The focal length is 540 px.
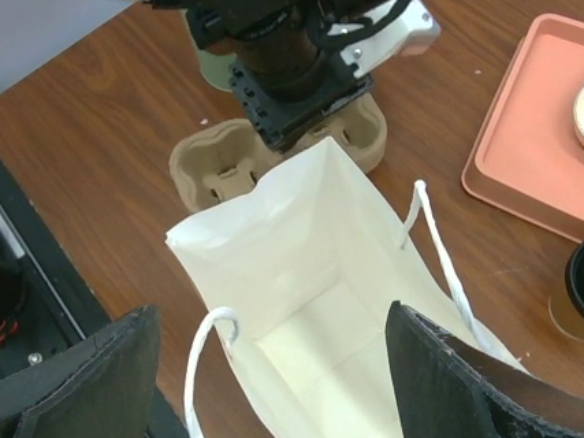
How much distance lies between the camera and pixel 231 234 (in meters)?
0.31

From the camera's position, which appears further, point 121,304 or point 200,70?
point 200,70

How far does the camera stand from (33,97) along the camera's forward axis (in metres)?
0.68

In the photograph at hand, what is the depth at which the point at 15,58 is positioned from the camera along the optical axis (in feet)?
2.33

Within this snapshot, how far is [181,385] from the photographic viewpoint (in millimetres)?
517

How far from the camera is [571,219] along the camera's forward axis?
0.52 metres

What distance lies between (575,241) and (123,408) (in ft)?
1.75

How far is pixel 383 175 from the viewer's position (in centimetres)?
59.3

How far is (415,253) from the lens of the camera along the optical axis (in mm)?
270

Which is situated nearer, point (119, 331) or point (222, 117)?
point (119, 331)

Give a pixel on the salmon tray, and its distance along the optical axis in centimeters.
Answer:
(525, 148), 57.4 centimeters

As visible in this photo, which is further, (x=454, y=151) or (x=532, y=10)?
(x=532, y=10)

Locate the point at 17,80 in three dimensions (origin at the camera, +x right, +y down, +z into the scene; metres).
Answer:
(-0.377, -0.190, 0.734)

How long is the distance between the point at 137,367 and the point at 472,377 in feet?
0.26

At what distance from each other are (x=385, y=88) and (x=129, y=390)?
22.48 inches

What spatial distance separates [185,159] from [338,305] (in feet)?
0.69

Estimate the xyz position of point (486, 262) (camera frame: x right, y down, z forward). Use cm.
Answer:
(19.4, 4.4, 54.2)

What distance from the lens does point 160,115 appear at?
2.144ft
